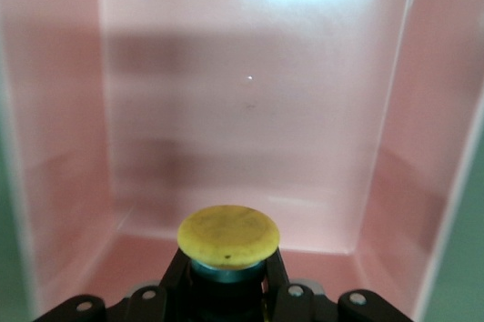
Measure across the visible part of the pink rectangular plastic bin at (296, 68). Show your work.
Physical span ≈ 24.1 cm
Edge pixels: (3, 117), (483, 117)
Span in pixels = 483 - 3 = 480 px
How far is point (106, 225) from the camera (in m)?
0.300
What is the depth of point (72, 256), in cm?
25.2
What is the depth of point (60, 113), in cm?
22.2
